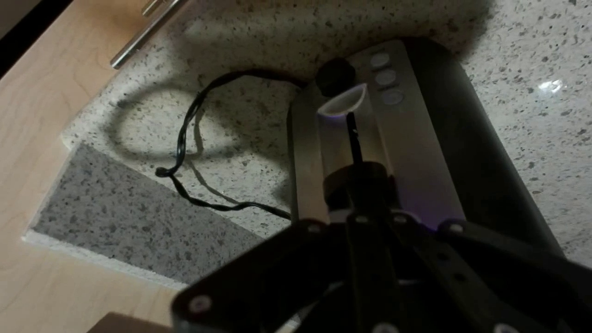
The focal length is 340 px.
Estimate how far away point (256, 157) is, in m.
0.37
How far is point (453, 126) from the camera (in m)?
0.20
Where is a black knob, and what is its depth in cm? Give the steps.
Position in the image: (336, 74)
Endpoints: (317, 86), (352, 67)
Span in pixels = √((352 − 317)² + (86 − 67)²) = 40 px
Actual span ≈ 2.8 cm
Depth = focal length × actual span ÷ span in pixels = 340 × 2.8 ÷ 40 = 23.8 cm
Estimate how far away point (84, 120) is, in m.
0.33
